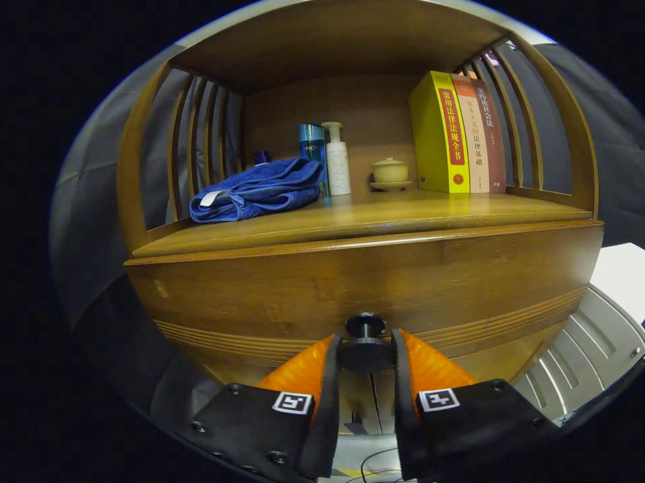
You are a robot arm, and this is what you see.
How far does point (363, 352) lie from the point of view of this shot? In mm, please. approximately 106 millimetres
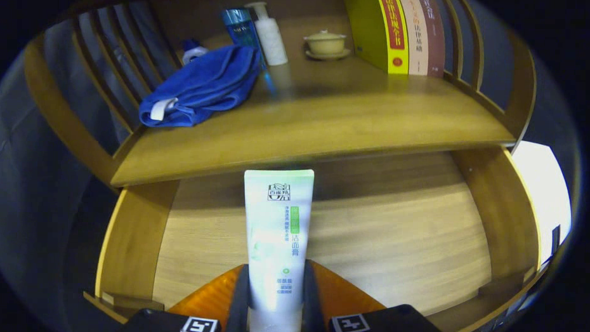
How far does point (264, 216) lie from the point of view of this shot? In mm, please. approximately 109 millimetres
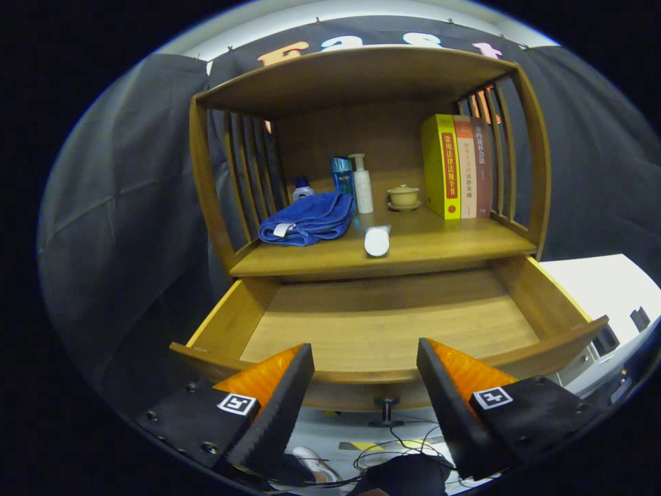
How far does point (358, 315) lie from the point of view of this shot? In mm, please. approximately 346 millimetres
